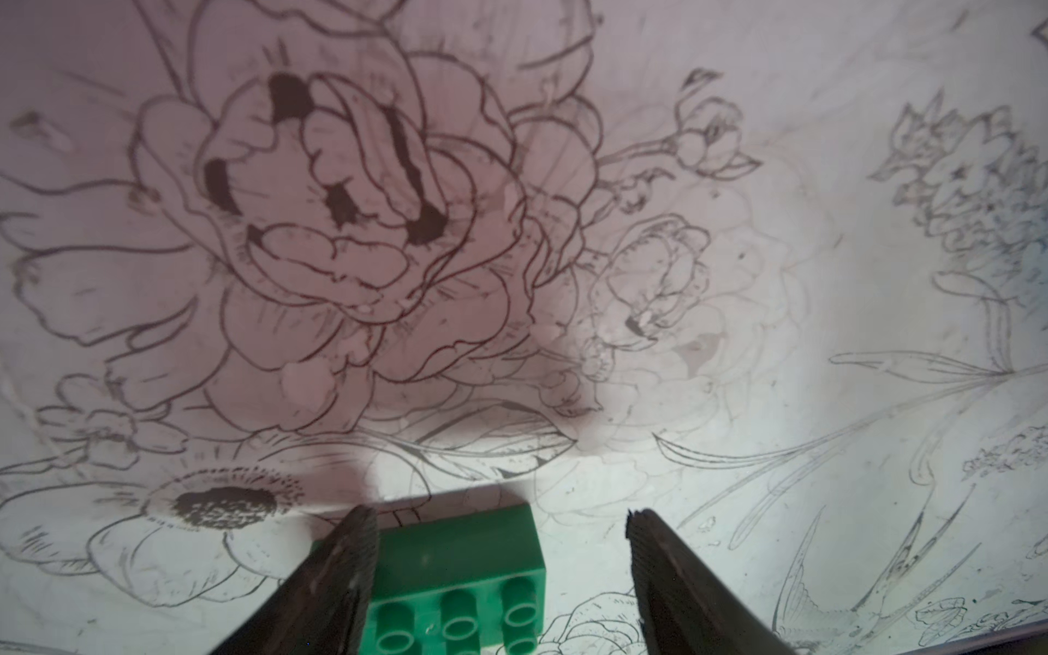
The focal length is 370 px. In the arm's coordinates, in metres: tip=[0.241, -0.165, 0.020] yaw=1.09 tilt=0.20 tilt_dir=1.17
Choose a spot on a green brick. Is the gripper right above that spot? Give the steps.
Green brick: at (459, 572)
Spot straight below the gripper: (498, 483)
Error right in the image ≈ -0.014 m
Error up in the image ≈ -0.013 m
Image right, in the arm's axes = (cos(yaw), sin(yaw)) = (cos(1.09), sin(1.09)) = (0.462, 0.887)
Image up, in the arm's axes = (-sin(yaw), cos(yaw)) = (-0.887, 0.462)
Move = error right * image right + error up * image up = -0.014 * (0.462, 0.887) + (-0.013) * (-0.887, 0.462) = (0.005, -0.018) m
New position = tip + move = (0.241, -0.165) + (0.005, -0.018) = (0.246, -0.183) m
Length of the move = sqrt(0.005^2 + (-0.018)^2) = 0.019 m
Lined up (within 0.02 m)? 0.019 < 0.02, so yes
